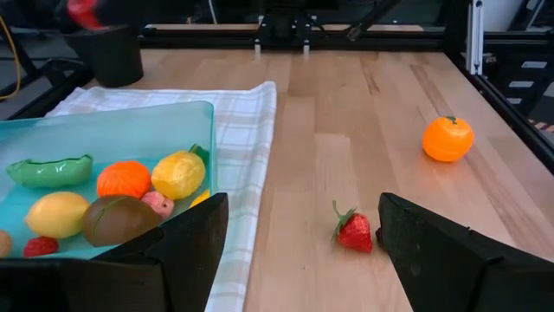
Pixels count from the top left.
Sweeping across the picture rightward, which of the lemon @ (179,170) or the strawberry @ (352,234) gets touched first? Return JSON.
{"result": "the lemon"}

Does nudging the lemon on its right side, as the camera sees it, move it farther or closer, relative to the strawberry @ (352,234)? Return JSON.
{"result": "farther"}

Treating the picture as a map oriented with south at the top, which is further south: the lemon or the strawberry @ (352,234)? Return JSON.
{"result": "the lemon"}

If the photo is cropped starting at the lower edge, would the strawberry @ (352,234) be removed before the lemon? Return JSON.
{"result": "yes"}

